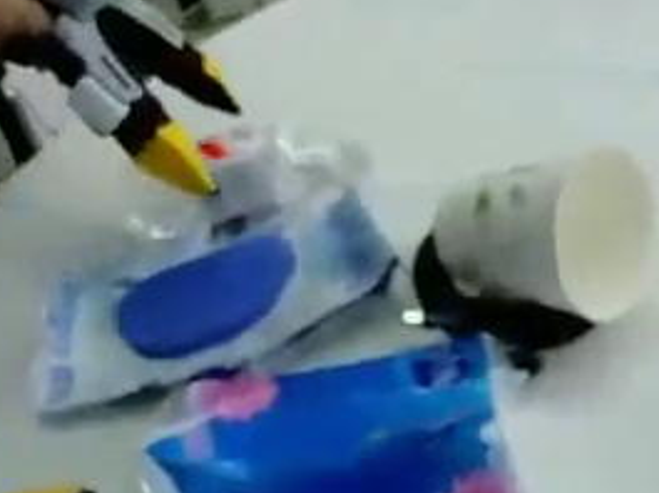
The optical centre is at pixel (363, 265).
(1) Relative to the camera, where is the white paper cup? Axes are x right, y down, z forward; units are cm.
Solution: (5.9, -1.1, 17.6)
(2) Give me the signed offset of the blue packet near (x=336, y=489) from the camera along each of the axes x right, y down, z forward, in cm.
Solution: (-1.7, 7.8, 17.4)
